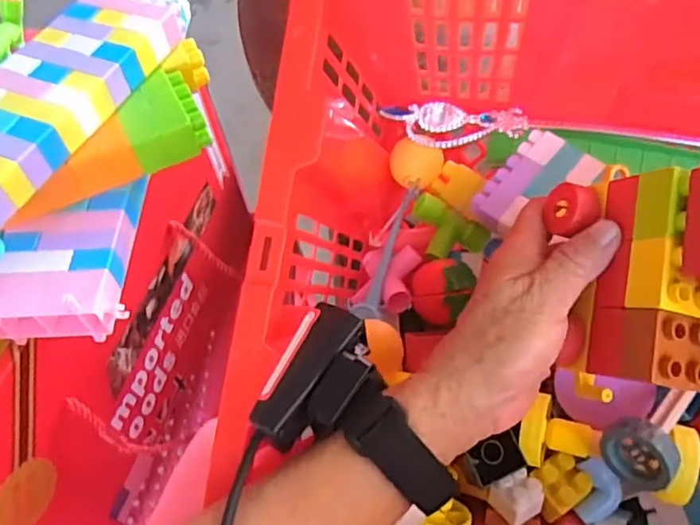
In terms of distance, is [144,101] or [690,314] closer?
[690,314]

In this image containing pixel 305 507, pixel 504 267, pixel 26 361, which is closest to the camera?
pixel 305 507

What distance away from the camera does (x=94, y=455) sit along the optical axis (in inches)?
17.27

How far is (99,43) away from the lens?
37.0 centimetres

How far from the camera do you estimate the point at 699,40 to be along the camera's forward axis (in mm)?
323

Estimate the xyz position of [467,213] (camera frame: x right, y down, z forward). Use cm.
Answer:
(8.2, -3.4, 41.8)

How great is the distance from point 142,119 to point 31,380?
17.1 centimetres

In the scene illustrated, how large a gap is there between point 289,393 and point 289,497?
0.146 feet

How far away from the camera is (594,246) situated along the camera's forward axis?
0.915 feet

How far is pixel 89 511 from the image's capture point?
444mm

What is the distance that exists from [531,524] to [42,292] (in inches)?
12.25

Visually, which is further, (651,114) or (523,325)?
(651,114)

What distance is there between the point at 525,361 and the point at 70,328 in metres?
0.257

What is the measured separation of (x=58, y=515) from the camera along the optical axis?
0.415 m

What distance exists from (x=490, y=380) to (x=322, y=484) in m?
0.087

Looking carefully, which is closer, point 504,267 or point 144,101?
point 504,267

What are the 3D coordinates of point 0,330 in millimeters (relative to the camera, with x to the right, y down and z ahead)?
(-195, 38, 333)

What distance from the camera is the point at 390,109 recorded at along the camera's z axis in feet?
1.431

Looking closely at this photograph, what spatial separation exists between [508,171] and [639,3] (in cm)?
12.4

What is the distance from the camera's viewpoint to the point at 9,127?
0.327 m

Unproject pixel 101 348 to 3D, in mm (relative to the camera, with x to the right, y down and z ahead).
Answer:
(-173, 59, 415)

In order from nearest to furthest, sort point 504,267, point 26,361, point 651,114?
point 504,267 < point 26,361 < point 651,114

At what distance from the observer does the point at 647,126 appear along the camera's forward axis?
0.402 metres
